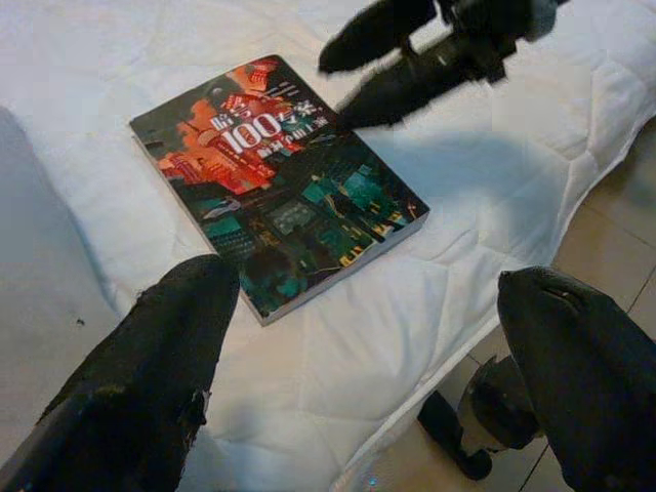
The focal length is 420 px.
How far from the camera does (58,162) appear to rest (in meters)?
0.325

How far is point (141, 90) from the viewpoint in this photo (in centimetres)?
37.1

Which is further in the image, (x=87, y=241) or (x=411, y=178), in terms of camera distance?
(x=411, y=178)

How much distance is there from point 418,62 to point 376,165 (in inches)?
5.00

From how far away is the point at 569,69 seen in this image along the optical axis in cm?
43.0

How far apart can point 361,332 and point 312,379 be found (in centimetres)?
4.7

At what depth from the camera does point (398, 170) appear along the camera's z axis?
0.343 meters

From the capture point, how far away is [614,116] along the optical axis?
1.454 ft

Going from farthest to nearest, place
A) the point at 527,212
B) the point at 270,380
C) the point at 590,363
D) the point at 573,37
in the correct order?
1. the point at 573,37
2. the point at 527,212
3. the point at 270,380
4. the point at 590,363

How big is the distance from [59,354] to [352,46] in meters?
0.220

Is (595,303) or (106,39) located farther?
(106,39)

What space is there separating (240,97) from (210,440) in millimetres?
255

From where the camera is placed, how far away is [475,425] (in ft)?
1.876

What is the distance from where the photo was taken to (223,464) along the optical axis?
0.245 m

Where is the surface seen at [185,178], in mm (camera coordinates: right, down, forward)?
(-107, -53, 307)

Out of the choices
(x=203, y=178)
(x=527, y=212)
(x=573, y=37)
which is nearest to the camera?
(x=203, y=178)

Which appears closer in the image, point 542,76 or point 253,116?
point 253,116

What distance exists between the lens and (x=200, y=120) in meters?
0.333

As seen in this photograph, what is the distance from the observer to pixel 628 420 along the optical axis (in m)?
0.061

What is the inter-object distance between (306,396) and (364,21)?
0.233 m

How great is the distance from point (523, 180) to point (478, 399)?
0.311 meters

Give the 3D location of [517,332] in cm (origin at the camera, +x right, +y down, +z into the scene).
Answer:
(4.1, 1.8, 9.2)

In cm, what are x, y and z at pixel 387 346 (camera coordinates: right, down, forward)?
(4.1, 6.9, 30.2)
